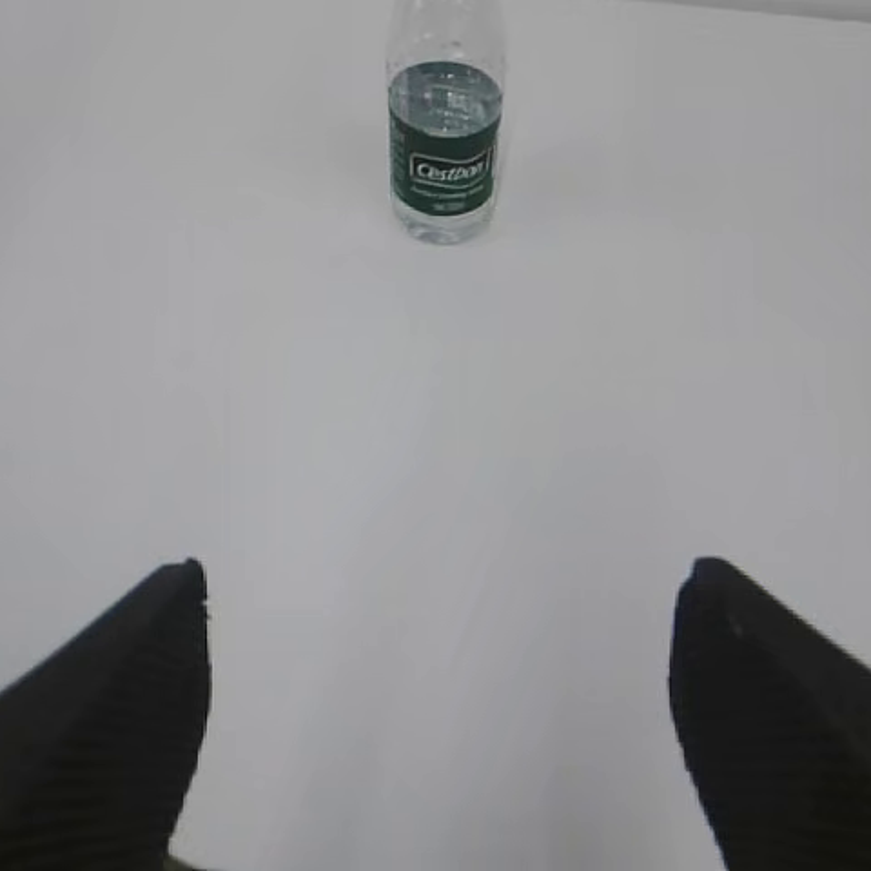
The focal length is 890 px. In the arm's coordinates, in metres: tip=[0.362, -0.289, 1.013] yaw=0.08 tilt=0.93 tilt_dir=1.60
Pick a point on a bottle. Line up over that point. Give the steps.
Bottle: pixel (445, 46)
Going straight down, the gripper lands at: (380, 790)
Error right in the picture ≈ 0.021 m
Error up in the picture ≈ 0.304 m
Picture right, in the arm's axes = (cos(yaw), sin(yaw)) = (cos(0.08), sin(0.08)) = (0.997, 0.080)
Picture up, in the arm's axes = (-sin(yaw), cos(yaw)) = (-0.080, 0.997)
Move = error right * picture right + error up * picture up = 0.021 * (0.997, 0.080) + 0.304 * (-0.080, 0.997) = (-0.003, 0.305) m
New position = tip + move = (0.362, -0.289) + (-0.003, 0.305) = (0.359, 0.016) m
Distance to move = sqrt((-0.003)^2 + 0.305^2) = 0.305 m
Already lined up (within 0.02 m)? 0.305 >= 0.02, so no
